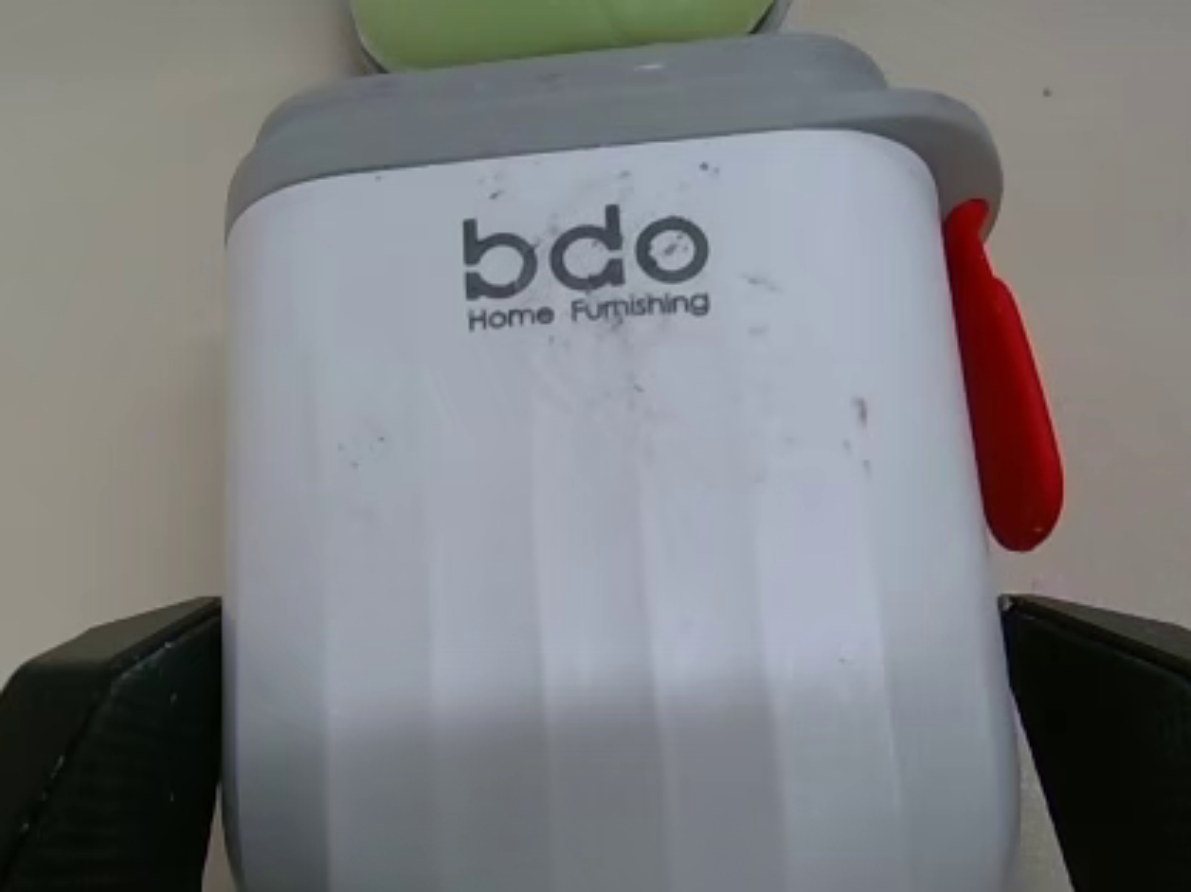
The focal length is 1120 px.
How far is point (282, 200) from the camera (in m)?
0.093
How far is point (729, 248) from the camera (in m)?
0.088
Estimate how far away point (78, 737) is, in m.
0.068
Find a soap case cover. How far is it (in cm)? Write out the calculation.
Pixel: (621, 634)
Endpoints: (227, 574), (986, 552)
Apparent size = √((986 − 227)² + (574 − 552)²) = 759 px
Actual size ≈ 5.8 cm
Distance = focal length × actual size ÷ apparent size = 1120 × 5.8 ÷ 759 = 8.6 cm
